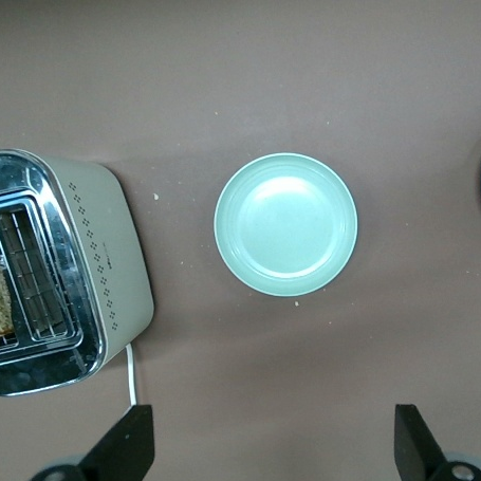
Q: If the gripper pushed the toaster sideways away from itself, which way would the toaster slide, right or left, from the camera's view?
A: left
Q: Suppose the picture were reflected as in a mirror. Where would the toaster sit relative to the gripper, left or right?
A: right
